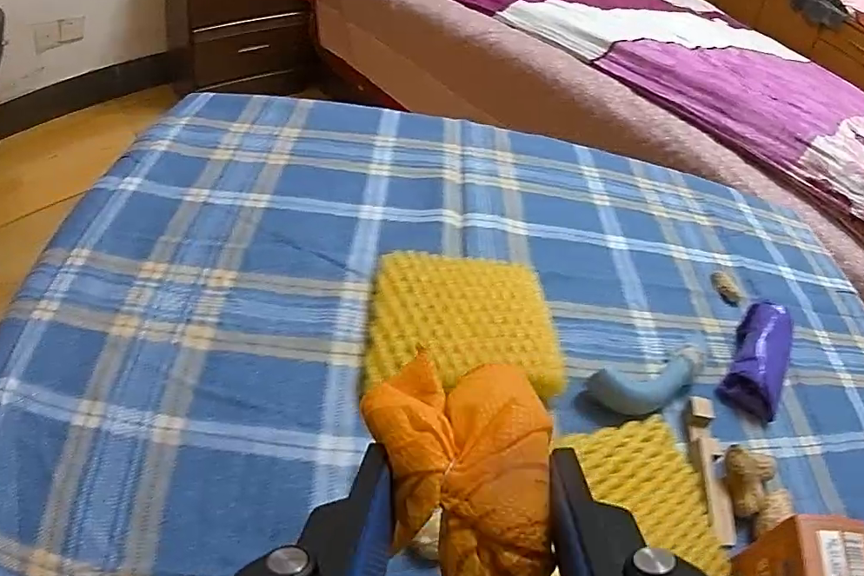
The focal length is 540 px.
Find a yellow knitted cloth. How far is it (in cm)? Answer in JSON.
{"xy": [476, 311], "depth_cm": 23.6}
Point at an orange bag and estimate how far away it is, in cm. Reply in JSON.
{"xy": [467, 453], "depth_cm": 11.5}
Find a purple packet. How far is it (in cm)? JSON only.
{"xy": [752, 386], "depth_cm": 24.6}
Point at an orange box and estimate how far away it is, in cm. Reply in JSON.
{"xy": [810, 546], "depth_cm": 14.4}
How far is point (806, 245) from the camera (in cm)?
40.8
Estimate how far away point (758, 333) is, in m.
0.265
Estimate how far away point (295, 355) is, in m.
0.218
